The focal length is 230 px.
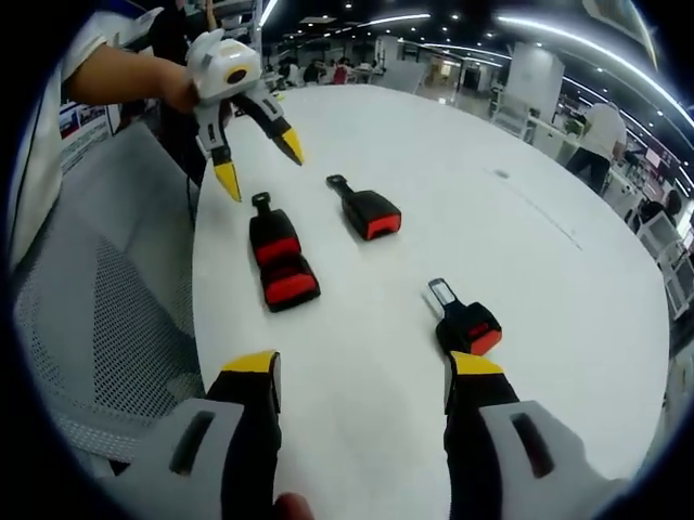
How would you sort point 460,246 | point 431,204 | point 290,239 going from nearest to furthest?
1. point 290,239
2. point 460,246
3. point 431,204

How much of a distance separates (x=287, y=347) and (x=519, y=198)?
534 millimetres

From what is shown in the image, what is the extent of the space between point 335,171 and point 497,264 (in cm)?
30.8

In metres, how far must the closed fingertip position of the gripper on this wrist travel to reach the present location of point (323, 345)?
0.074

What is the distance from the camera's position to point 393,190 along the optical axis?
0.362 meters

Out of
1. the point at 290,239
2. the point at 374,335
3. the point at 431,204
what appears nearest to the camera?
the point at 374,335

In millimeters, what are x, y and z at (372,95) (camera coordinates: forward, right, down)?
(1005, 102, -887)

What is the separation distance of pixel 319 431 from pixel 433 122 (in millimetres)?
870

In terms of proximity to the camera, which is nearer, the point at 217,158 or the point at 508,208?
the point at 217,158

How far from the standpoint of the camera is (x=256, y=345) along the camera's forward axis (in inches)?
7.29

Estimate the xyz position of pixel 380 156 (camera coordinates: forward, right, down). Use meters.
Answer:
(0.442, 0.055, -0.216)

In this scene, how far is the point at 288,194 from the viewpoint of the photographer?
0.344m

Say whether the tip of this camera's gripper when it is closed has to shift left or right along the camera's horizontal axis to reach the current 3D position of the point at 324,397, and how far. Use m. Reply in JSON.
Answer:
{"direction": "left", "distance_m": 0.027}

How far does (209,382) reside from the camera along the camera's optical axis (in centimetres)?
15.3

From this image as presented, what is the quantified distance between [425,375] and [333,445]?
9.8 centimetres

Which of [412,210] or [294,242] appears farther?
[412,210]

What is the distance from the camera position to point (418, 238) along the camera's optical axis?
11.39 inches

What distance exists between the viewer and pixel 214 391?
66 millimetres

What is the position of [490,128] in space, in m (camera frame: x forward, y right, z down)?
(0.799, 0.638, -0.615)

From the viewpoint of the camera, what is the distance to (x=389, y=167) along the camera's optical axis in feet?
1.358

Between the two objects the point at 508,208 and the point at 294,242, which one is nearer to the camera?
the point at 294,242

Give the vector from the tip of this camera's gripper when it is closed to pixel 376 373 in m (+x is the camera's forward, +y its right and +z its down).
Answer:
(0.051, 0.015, 0.033)

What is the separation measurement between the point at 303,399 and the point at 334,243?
0.587 ft

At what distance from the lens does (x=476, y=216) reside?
33.6cm

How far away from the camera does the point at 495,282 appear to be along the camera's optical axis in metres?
0.246

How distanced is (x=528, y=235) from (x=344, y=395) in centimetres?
38.6

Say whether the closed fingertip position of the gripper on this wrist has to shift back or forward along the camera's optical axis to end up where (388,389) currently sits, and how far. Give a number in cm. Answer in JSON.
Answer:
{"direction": "forward", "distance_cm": 4.1}
